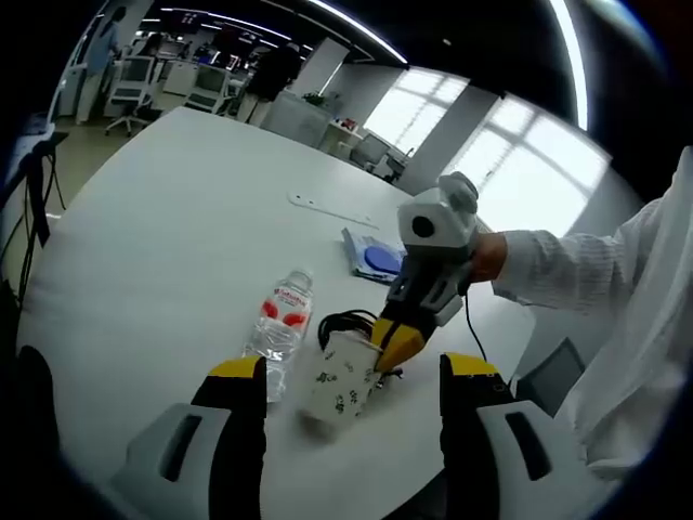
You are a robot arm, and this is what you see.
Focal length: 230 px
Along the camera's viewing axis, the white table seen at (161, 217) is 0.246 m out.
Relative to the camera, the point at (199, 147) sits at a depth of 0.439 m.
Between the point at (339, 121) and the paper cup seen at (341, 379), the object deeper in the scene is the point at (339, 121).
From where the picture was taken, the point at (507, 332) is about 0.699 m away.
The distance from the paper cup seen at (341, 379) to the white table seen at (161, 217) is 0.327 m.
The z-distance from the camera to the point at (408, 430) is 0.227 m.
Weighing the point at (331, 131) against the point at (319, 168) for camera distance, the nearer is the point at (319, 168).
